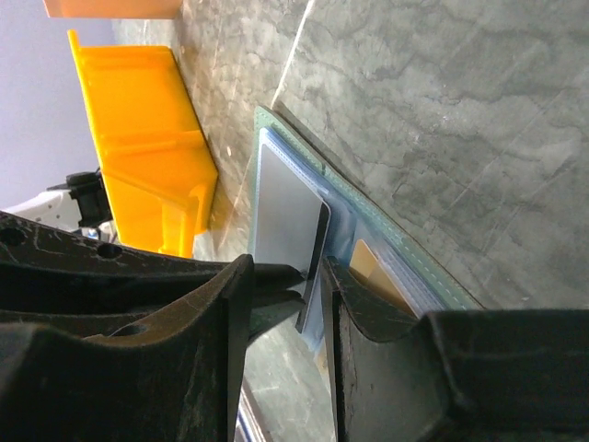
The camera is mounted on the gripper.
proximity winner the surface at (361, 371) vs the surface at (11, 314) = the surface at (361, 371)
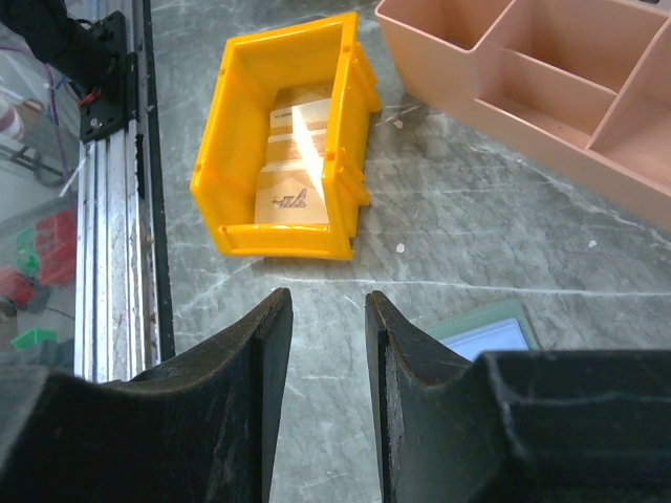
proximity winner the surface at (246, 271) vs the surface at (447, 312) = the surface at (447, 312)
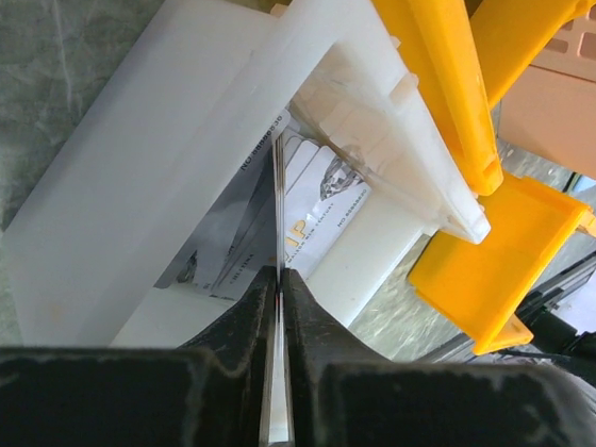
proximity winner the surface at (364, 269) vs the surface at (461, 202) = the surface at (461, 202)
